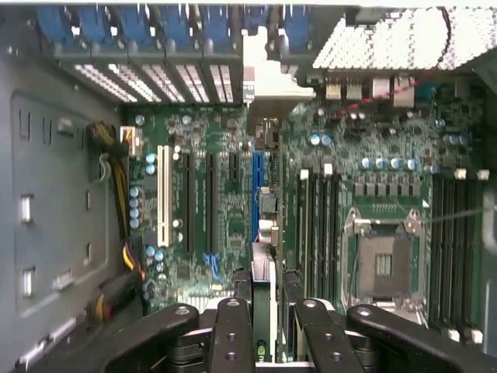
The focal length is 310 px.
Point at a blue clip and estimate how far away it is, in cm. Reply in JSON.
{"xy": [54, 23], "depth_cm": 14.9}
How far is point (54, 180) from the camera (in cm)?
18.0
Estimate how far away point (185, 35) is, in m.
0.155
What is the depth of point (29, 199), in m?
0.158
